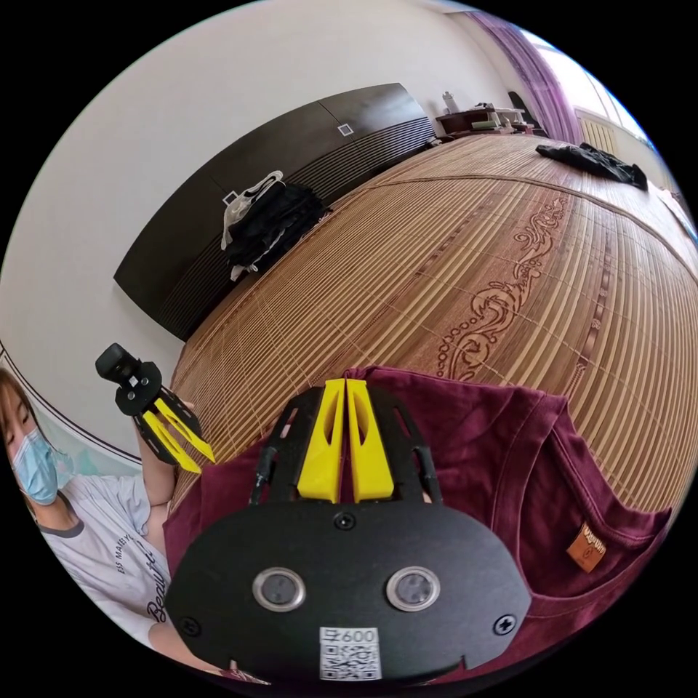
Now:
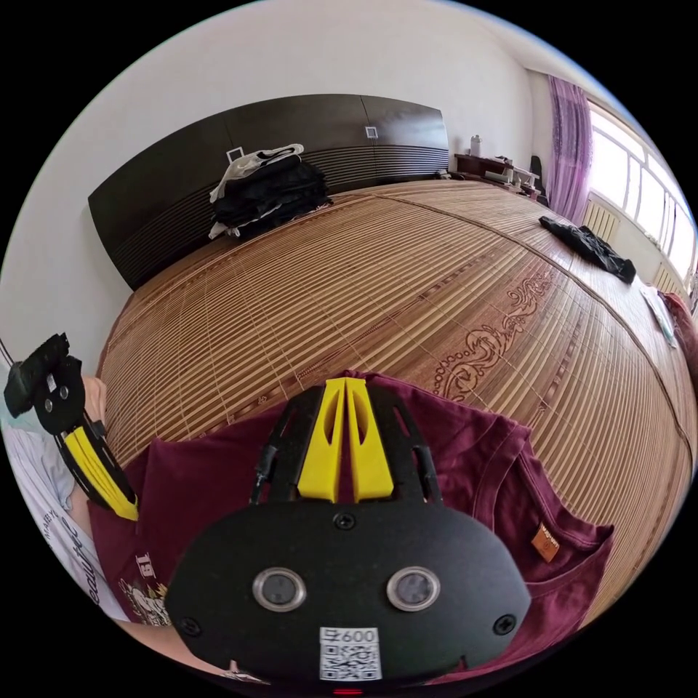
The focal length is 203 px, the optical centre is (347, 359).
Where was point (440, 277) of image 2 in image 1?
[436, 246]
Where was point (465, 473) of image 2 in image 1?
[481, 465]
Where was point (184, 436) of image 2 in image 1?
[231, 454]
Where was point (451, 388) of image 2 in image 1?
[457, 365]
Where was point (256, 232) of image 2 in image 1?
[271, 262]
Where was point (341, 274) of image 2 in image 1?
[342, 277]
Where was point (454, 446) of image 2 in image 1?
[461, 434]
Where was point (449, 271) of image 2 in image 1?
[445, 236]
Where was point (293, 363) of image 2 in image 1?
[307, 373]
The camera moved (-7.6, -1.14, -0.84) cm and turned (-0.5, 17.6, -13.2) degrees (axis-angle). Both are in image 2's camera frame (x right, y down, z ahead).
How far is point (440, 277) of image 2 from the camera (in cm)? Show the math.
In image 1: (436, 246)
Lens distortion: too large to triangulate
Estimated depth ~ 33.0 cm
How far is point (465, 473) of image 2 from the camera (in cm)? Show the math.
In image 1: (481, 465)
Lens distortion: too large to triangulate
Estimated depth ~ 15.8 cm
